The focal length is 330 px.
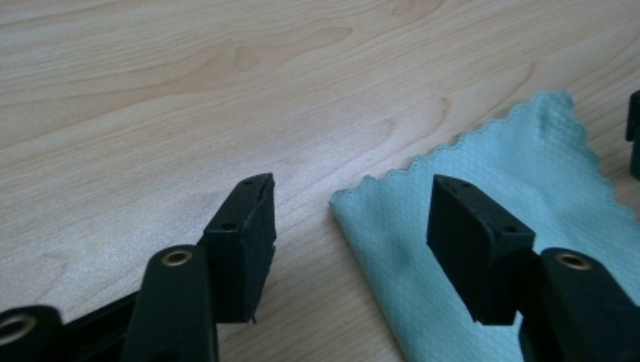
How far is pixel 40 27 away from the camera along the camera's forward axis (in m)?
0.143

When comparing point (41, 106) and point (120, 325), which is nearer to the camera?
point (120, 325)

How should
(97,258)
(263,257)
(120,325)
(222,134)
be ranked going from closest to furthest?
1. (120,325)
2. (263,257)
3. (97,258)
4. (222,134)

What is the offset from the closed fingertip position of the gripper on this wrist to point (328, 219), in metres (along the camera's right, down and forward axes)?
(-0.007, 0.007, 0.012)

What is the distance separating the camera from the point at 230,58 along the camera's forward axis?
151 millimetres

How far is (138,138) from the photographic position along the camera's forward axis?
0.423 feet

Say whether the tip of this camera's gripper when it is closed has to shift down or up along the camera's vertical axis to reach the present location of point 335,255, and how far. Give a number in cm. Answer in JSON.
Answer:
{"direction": "down", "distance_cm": 2.0}

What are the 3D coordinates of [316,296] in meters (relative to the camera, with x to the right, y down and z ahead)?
(-0.001, 0.040, 0.114)

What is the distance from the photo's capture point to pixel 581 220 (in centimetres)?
13.7

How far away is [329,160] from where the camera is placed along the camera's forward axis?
0.448 ft

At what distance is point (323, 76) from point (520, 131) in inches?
3.72

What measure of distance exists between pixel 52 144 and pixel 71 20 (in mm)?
65

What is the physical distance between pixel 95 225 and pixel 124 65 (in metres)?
0.072

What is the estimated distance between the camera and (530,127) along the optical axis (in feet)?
0.498

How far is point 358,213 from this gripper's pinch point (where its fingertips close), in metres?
0.011

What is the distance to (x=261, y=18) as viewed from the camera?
0.164 m

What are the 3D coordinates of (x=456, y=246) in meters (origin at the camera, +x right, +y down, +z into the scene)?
(0.034, 0.016, 0.081)

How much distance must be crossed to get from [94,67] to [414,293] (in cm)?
15.5

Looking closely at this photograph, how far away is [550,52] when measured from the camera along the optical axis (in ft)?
0.608

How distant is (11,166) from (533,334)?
166 millimetres

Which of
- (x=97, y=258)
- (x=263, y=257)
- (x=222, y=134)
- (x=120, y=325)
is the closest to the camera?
(x=120, y=325)

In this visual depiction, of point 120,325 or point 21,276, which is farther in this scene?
point 21,276

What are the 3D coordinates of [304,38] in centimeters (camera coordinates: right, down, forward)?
(-0.8, -7.1, 16.3)

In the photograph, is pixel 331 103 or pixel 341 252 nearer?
pixel 341 252

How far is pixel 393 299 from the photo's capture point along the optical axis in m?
0.110

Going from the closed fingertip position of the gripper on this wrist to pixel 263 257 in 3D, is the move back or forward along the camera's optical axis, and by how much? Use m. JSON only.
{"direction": "back", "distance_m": 0.028}
